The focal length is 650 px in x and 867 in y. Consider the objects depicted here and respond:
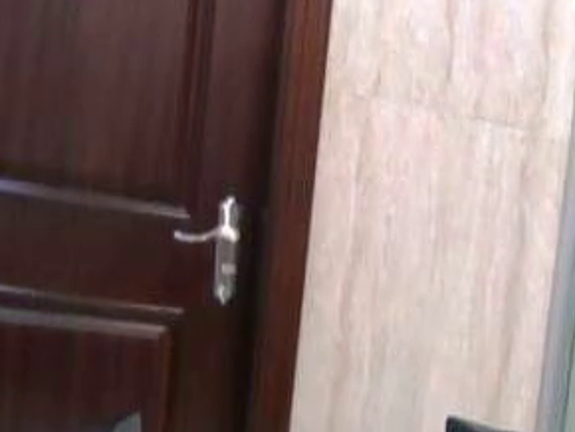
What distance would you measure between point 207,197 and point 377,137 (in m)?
0.316

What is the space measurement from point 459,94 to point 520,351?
0.384 metres

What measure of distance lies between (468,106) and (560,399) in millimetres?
442

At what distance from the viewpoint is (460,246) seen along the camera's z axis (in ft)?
3.918

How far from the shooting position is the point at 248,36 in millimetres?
1180

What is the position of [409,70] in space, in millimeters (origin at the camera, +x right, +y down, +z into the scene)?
(217, -196, 1160)

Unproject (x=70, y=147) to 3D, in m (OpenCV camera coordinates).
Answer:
(-0.377, -0.090, 1.107)

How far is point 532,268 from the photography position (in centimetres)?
123.5

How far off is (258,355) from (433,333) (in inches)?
12.85

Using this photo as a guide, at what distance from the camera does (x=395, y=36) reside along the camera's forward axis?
1151 mm

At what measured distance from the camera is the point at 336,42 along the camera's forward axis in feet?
3.687

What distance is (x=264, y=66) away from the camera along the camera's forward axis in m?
1.186

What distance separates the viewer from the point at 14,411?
1.096 metres

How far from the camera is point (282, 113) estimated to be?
110.7cm

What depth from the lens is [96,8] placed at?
111.1cm

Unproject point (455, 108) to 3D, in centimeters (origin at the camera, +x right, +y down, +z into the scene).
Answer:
(30.4, -14.9, 118.3)

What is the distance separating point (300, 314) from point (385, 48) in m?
0.382

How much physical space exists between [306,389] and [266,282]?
0.524ft
